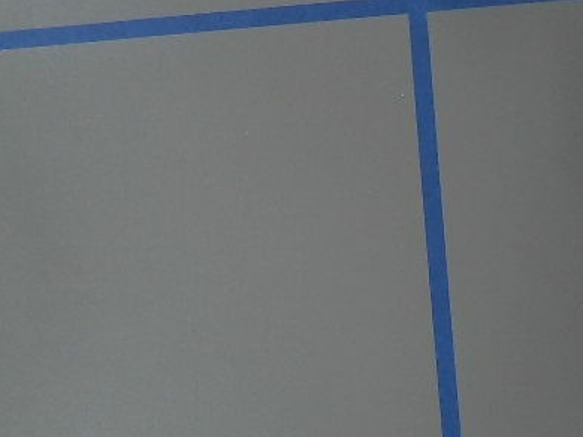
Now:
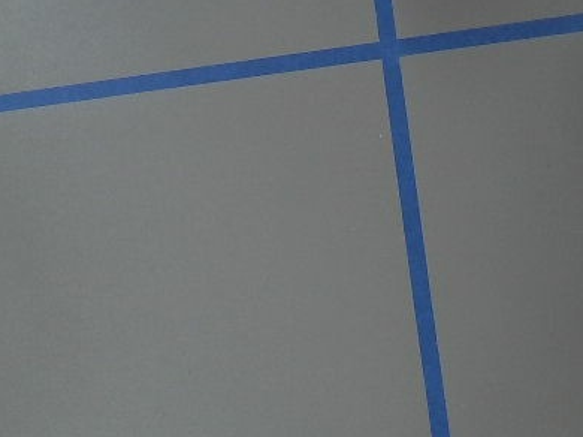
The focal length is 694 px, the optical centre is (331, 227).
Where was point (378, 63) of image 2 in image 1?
[405, 18]
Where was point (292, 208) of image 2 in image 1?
[307, 166]
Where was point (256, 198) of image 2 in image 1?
[270, 153]
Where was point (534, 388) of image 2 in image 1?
[546, 362]
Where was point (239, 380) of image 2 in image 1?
[245, 341]
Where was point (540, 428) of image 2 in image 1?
[550, 403]
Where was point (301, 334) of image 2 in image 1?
[310, 296]
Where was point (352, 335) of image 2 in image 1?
[362, 300]
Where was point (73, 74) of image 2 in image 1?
[83, 13]
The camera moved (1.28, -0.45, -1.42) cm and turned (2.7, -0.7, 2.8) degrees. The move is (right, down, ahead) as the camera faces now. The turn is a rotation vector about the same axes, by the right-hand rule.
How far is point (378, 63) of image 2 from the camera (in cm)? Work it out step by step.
Same point in image 1: (405, 18)
Lens distortion: small
Without the rotation = (405, 18) rotated by (-2.7, 0.7, -2.8) degrees = (403, 49)
Parallax in x = 403 − 378 = 25 px
Pixels from centre = 403 − 331 = 72 px
Depth = (focal length × move right − pixels from centre × move ahead) ÷ parallax = (694 × 1.28 − 72 × (-1.42)) ÷ 25 = (888.32 − (-102.24)) ÷ 25 = 990.56 ÷ 25 = 39.6 cm
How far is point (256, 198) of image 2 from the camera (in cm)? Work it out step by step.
Same point in image 1: (270, 153)
Lens distortion: small
Without the rotation = (270, 153) rotated by (-2.7, 0.7, -2.8) degrees = (276, 189)
Parallax in x = 276 − 256 = 20 px
Pixels from centre = 276 − 331 = -55 px
Depth = (focal length × move right − pixels from centre × move ahead) ÷ parallax = (694 × 1.28 − (-55) × (-1.42)) ÷ 20 = (888.32 − 78.1) ÷ 20 = 810.22 ÷ 20 = 40.5 cm
